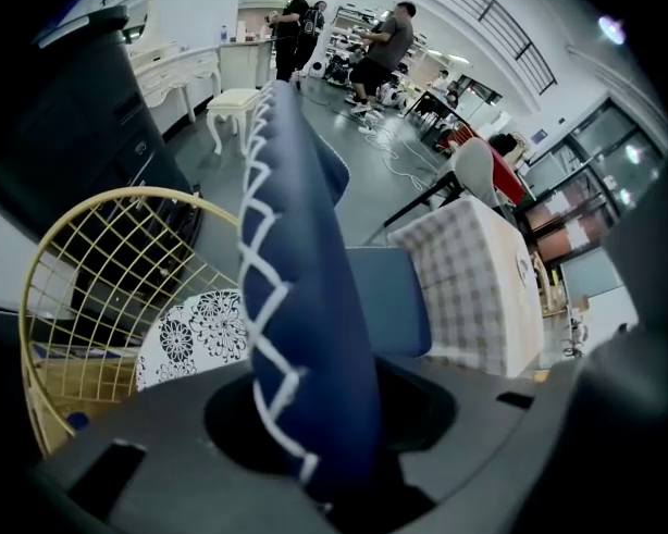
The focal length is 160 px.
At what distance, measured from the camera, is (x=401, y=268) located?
0.550m

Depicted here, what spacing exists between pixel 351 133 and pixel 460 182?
1541mm

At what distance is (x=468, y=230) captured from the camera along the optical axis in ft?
1.537

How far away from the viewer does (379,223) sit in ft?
3.858

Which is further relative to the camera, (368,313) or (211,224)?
(211,224)

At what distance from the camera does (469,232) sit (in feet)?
1.524

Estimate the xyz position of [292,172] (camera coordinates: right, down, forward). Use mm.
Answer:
(-17, -39, 62)

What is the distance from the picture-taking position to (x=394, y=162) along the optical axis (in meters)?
1.542

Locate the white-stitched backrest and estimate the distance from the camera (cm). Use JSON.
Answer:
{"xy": [296, 320], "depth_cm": 5.1}

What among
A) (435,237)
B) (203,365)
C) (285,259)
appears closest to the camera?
(285,259)

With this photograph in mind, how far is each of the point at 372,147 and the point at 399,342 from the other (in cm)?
188.1

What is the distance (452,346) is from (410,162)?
6.510 feet

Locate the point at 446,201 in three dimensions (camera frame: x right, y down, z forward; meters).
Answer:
(0.496, -0.290, 0.620)

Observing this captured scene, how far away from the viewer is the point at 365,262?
0.512m

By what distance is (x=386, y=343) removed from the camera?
17.47 inches

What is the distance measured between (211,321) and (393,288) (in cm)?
50.3

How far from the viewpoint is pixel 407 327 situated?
1.577 ft

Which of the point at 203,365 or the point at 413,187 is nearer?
the point at 203,365
